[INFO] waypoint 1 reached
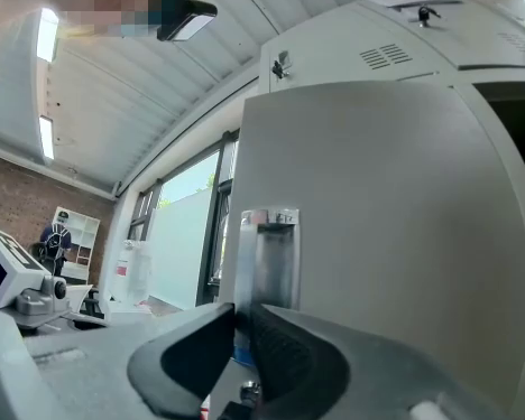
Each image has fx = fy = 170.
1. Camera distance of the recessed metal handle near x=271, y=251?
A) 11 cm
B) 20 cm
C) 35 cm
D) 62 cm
A
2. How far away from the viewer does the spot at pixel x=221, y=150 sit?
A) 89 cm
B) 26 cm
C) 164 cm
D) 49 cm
C
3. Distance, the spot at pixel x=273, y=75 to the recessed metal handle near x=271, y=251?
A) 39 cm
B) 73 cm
A
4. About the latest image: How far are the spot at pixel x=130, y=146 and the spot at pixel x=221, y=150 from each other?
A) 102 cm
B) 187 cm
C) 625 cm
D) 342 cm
B
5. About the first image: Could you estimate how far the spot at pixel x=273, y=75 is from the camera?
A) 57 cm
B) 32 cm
B
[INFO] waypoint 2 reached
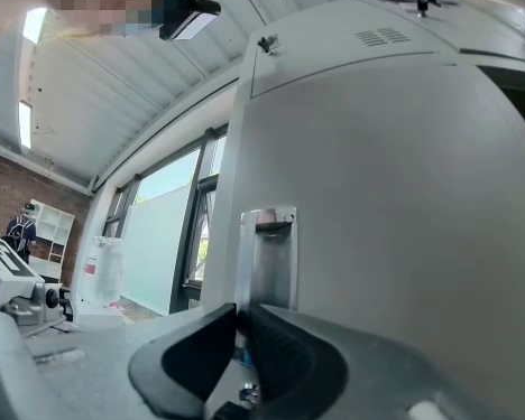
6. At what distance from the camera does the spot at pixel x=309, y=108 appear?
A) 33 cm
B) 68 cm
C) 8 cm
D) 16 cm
D
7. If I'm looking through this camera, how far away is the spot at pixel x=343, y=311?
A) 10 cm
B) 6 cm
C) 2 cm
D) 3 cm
A
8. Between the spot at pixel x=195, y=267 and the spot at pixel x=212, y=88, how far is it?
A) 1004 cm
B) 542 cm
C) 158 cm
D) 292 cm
C
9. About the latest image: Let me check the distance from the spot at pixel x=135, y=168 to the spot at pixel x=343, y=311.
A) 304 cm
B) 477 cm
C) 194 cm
A
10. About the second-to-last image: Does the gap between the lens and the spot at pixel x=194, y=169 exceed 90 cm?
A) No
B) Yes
B
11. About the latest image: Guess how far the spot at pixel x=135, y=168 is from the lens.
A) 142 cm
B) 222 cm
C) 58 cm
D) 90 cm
B
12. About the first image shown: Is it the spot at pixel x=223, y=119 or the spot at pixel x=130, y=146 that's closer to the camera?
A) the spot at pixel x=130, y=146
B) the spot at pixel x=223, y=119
B
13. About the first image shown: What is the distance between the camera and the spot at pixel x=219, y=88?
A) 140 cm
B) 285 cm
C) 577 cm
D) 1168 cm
A
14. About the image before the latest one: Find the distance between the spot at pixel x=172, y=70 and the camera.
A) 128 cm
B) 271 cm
A
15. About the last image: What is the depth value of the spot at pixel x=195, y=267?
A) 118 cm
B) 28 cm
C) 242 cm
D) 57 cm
A
